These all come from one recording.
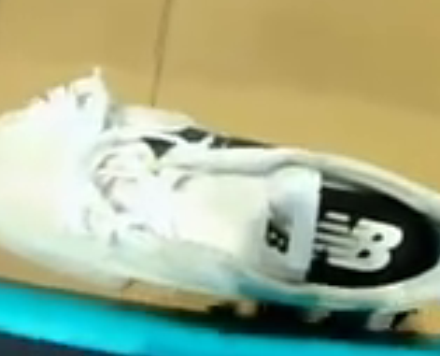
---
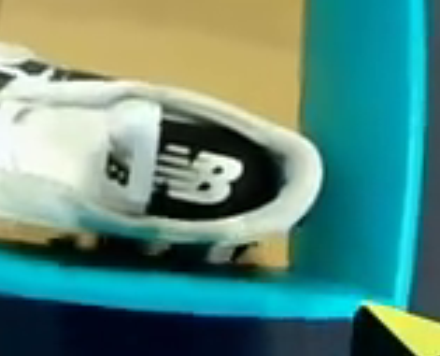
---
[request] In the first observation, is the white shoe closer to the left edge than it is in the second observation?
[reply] no
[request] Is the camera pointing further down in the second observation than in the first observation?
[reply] yes
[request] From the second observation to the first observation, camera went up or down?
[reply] up
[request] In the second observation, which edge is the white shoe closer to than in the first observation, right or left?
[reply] left
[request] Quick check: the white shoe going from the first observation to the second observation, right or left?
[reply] left
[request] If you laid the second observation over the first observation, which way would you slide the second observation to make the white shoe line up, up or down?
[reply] down
